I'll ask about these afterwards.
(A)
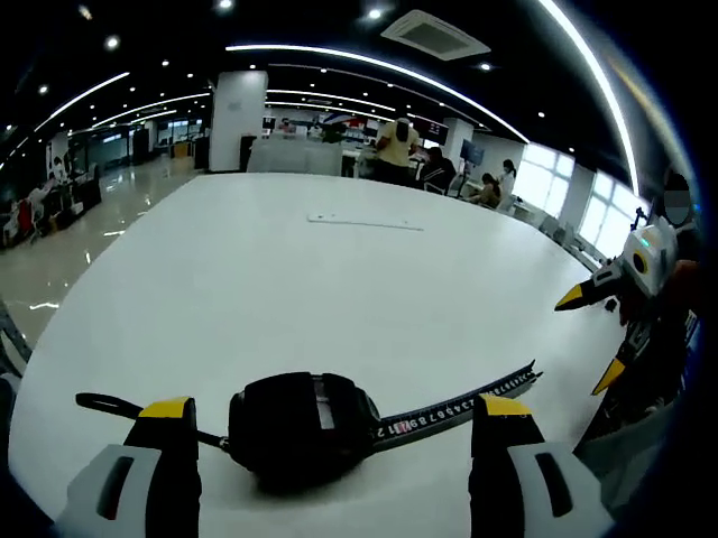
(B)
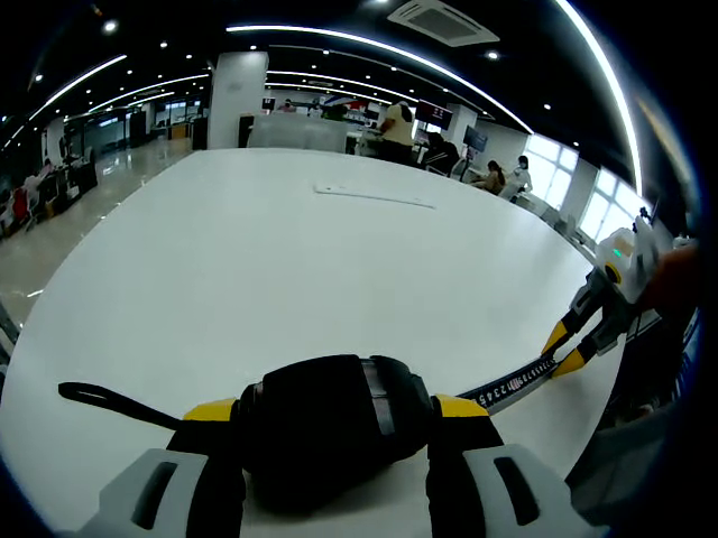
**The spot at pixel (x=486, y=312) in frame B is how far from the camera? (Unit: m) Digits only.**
0.258

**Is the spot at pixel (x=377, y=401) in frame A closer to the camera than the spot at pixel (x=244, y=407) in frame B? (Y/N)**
N.

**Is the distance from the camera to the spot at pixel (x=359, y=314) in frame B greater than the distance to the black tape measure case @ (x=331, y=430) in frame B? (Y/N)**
Y.

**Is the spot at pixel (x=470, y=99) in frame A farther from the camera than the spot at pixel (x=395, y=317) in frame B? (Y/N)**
Y.

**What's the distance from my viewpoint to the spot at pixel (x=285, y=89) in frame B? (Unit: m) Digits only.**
4.734

